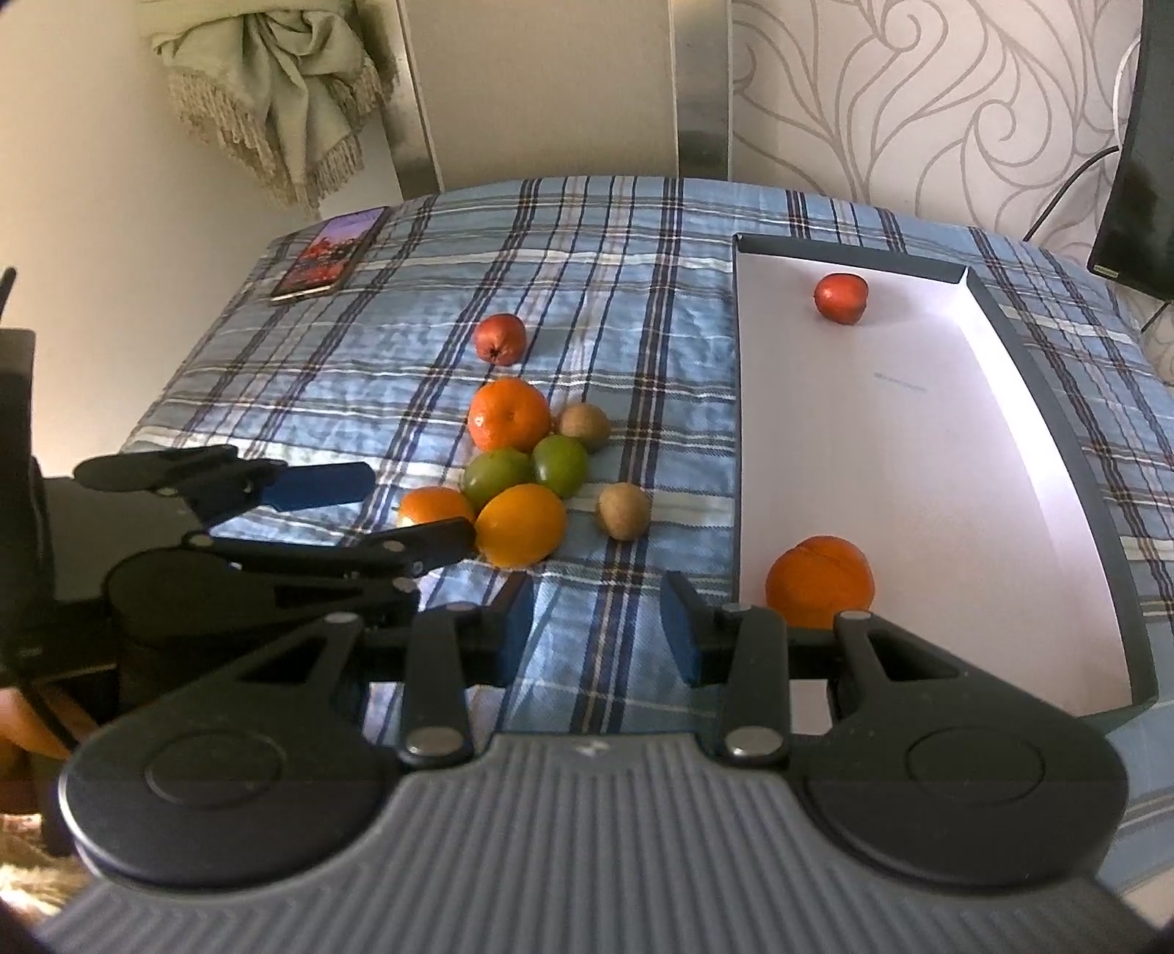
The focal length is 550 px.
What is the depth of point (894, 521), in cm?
21.8
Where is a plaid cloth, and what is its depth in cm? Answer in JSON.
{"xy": [613, 273], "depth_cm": 37.9}
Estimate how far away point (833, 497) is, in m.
0.231
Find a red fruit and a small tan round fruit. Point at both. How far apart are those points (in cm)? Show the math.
Red fruit: pixel (499, 339), depth ≈ 30.1 cm
Small tan round fruit: pixel (621, 508), depth ≈ 22.2 cm
Difference in the image plane ≈ 10.8 cm
Depth difference = 30.1 - 22.2 = 7.9 cm
Distance = sqrt(difference in the image plane^2 + depth difference^2) = sqrt(10.8^2 + 7.9^2) = 13.4 cm
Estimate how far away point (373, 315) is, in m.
0.375
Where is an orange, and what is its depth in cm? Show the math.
Location: (507, 412)
Edges: (467, 415), (550, 415)
Apparent size = 550 - 467 = 83 px
True size ≈ 4.0 cm
Distance from the camera = focal length * true size / apparent size = 550 * 4.0 / 83 = 26.5 cm
